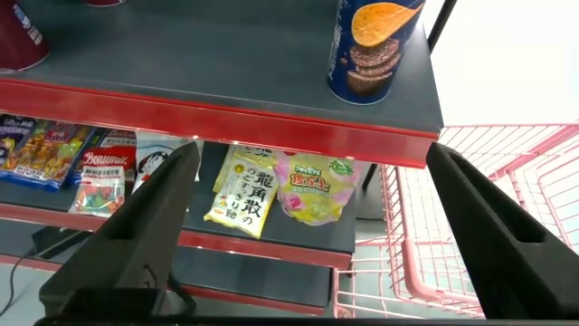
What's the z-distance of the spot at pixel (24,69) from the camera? 31.0 centimeters
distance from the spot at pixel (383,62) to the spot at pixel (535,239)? 20.5 centimeters
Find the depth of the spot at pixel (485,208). 8.7 centimeters
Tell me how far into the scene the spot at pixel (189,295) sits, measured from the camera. 100.5 centimeters
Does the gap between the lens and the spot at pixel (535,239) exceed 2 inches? Yes
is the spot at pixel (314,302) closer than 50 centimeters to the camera No
